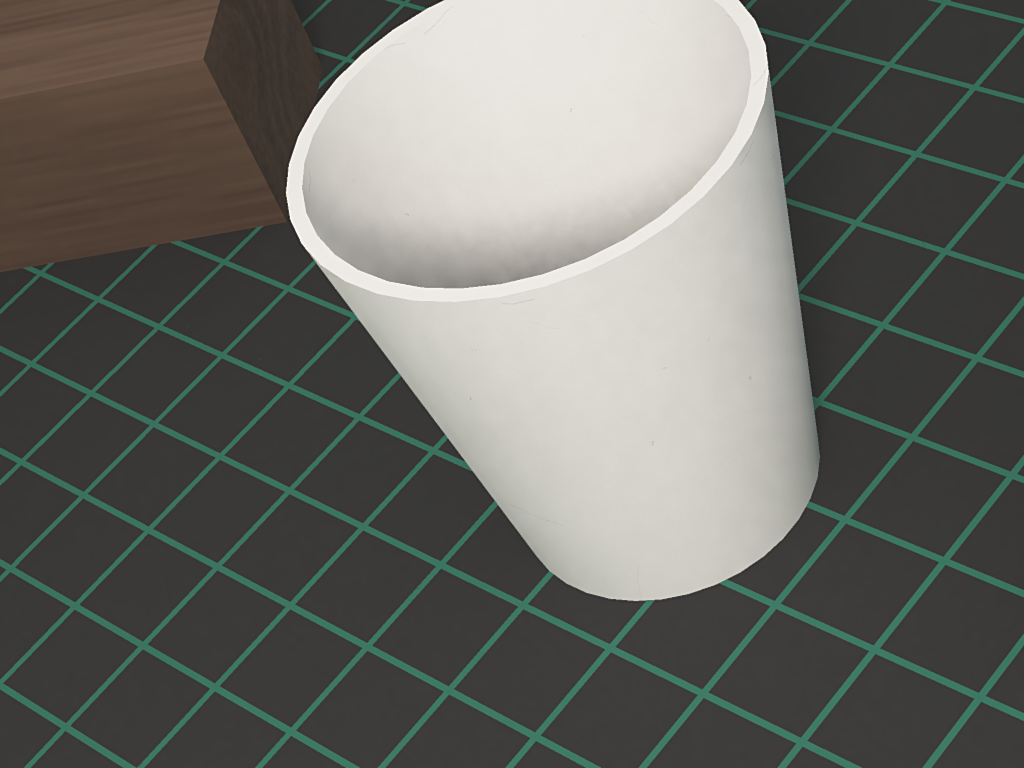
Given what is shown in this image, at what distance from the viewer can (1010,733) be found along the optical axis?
434mm

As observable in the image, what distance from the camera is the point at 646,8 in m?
0.460

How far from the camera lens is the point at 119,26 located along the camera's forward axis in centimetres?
58.3

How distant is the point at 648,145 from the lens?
482 mm

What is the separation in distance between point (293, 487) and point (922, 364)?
0.136 m

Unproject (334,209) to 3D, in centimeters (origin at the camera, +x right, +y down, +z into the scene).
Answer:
(-3.2, -3.2, 45.3)

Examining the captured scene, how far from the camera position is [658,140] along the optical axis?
0.480 m

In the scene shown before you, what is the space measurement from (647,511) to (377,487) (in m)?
0.087

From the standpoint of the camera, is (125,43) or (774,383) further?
(125,43)

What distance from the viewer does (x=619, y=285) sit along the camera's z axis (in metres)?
0.408

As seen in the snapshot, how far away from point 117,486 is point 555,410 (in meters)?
0.154

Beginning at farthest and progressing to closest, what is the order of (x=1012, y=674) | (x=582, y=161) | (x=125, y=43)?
1. (x=125, y=43)
2. (x=582, y=161)
3. (x=1012, y=674)

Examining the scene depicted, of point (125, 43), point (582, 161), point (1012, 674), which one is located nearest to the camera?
point (1012, 674)

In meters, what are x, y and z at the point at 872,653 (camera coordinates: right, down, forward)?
(0.066, 0.049, 0.455)

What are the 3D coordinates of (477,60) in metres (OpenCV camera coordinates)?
(-0.007, -0.061, 0.473)

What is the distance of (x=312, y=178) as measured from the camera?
0.448 meters

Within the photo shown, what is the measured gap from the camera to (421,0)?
25.33 inches

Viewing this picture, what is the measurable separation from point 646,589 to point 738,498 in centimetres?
2.8

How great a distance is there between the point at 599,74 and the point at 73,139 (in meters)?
0.162

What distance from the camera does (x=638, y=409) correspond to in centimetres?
43.3

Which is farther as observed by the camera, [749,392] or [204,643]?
[204,643]

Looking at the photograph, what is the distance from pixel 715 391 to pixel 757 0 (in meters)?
0.187
